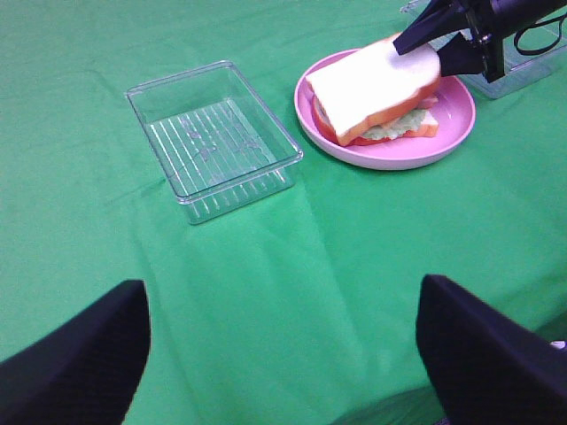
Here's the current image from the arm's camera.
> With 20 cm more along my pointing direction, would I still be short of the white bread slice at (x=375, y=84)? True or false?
true
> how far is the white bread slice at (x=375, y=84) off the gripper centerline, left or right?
right by 10.8 cm
